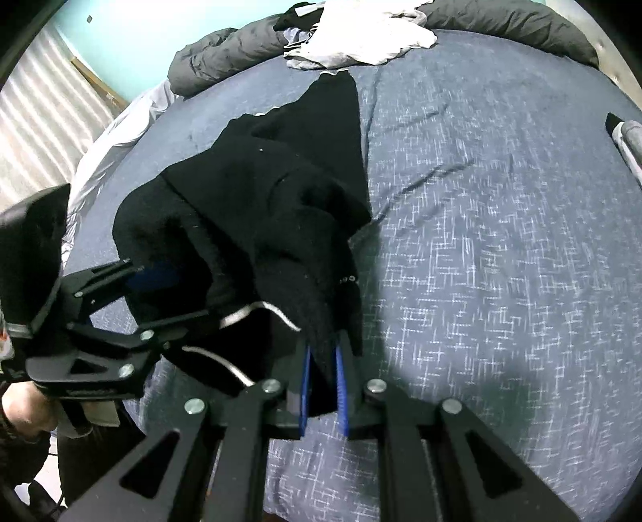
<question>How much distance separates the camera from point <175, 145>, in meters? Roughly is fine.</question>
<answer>0.52 meters</answer>
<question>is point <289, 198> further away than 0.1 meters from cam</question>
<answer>yes</answer>
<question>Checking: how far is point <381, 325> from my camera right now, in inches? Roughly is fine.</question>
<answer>7 inches</answer>
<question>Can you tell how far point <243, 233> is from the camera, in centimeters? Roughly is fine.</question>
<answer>17 centimeters</answer>
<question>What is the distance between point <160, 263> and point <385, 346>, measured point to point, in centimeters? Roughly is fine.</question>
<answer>18 centimeters</answer>
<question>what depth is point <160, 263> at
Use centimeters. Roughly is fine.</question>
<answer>17 centimeters</answer>
